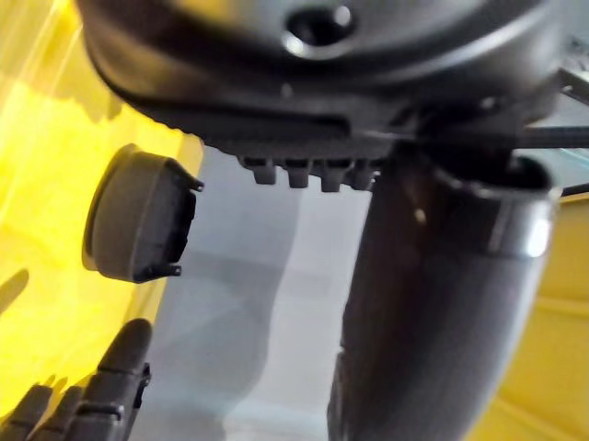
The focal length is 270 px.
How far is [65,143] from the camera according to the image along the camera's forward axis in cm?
17.8

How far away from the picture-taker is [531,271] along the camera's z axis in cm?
4.3

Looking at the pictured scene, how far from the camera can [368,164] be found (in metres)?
0.133

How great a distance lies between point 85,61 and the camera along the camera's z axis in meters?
0.170

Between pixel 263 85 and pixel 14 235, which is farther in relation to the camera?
pixel 14 235

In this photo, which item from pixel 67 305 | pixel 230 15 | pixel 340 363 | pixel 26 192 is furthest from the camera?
pixel 67 305

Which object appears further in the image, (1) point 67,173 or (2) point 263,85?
(1) point 67,173

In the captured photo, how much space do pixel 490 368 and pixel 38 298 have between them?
0.870 feet

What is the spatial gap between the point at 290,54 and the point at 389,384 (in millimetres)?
67

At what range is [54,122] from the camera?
0.534 feet

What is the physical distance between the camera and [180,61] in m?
0.041

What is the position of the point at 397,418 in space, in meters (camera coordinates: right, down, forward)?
(0.021, 0.043, 0.064)

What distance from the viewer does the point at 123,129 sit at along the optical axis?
0.798 ft

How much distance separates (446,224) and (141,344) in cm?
13.5

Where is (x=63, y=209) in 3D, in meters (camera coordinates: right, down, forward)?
(-0.172, -0.019, 0.193)

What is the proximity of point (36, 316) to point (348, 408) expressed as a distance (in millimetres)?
237

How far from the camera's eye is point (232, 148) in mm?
65

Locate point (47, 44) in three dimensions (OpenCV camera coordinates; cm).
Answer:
(-13.6, -10.0, 13.9)

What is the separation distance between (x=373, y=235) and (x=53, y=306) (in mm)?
265

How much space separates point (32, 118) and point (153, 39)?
16.8cm

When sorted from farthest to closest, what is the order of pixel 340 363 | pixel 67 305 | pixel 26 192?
pixel 67 305 > pixel 26 192 > pixel 340 363

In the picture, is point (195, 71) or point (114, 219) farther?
point (114, 219)

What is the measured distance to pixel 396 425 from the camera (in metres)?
0.066
